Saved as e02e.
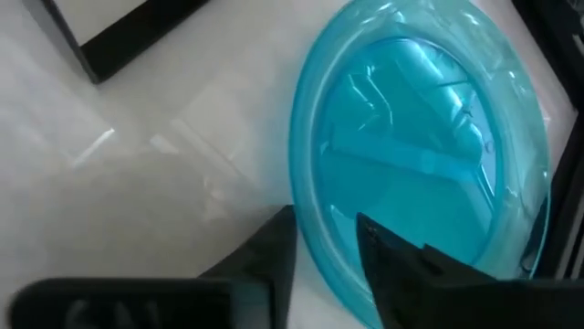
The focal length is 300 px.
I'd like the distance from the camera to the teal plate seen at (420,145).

13.8 centimetres

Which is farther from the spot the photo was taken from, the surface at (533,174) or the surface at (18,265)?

the surface at (533,174)

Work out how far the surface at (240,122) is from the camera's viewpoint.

9.1 centimetres

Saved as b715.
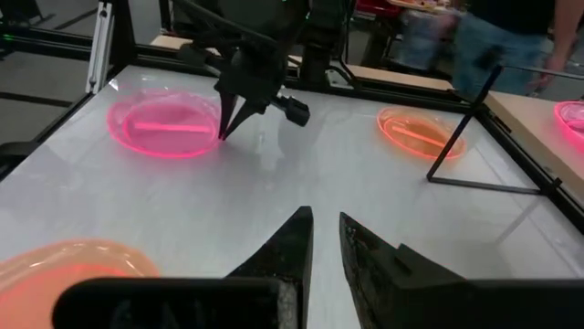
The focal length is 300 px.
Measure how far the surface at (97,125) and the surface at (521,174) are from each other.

65.5 centimetres

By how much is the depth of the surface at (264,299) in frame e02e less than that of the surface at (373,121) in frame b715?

48.1 centimetres

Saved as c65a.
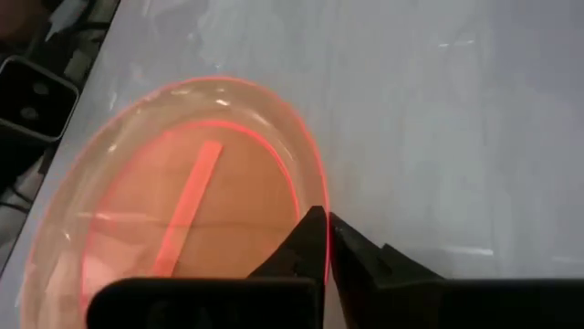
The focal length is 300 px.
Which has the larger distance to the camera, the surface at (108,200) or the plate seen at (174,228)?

the surface at (108,200)

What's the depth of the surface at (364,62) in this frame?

14.3 centimetres

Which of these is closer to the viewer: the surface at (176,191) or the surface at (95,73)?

the surface at (176,191)

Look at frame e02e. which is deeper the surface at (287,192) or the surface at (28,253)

the surface at (287,192)

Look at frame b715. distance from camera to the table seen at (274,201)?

35.0 centimetres

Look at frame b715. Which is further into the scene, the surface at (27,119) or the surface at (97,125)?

the surface at (27,119)

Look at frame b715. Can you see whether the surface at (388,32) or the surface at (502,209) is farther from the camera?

the surface at (388,32)

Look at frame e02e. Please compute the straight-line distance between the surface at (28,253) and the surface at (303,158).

8.0 centimetres

